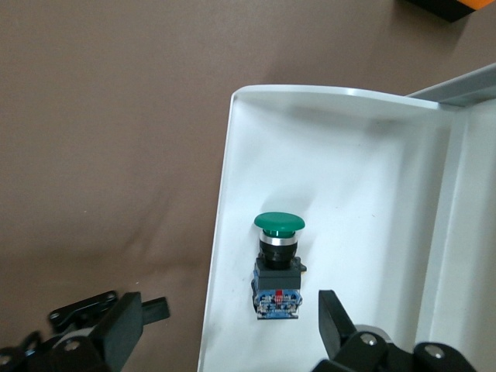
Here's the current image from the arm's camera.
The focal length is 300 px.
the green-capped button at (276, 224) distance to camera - 8.6 inches
